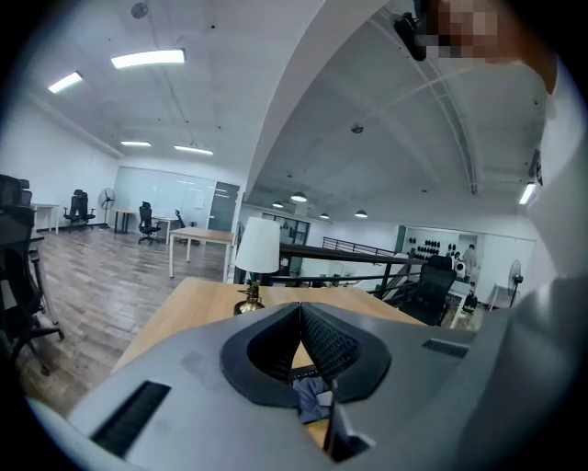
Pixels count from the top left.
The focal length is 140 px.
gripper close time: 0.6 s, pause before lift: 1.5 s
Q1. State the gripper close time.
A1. 0.6 s

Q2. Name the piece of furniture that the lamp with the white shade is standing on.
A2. A wooden table

Q3. Range to the white-shaded lamp @ [258, 253]? Report lengths in m.
A3. 0.42 m

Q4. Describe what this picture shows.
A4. A wide-angle view from a gripper shows a lamp with a white shade on a wooden table in a large office-like room with desks, black chairs and ceiling lights, with a person partly visible at the upper right.

Q5. Need depth of the surface at [333, 155] from the camera. Report lengths in m.
A5. 3.51 m

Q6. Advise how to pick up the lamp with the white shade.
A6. Grip it firmly by its base or stem and keep it upright, without squeezing the shade.

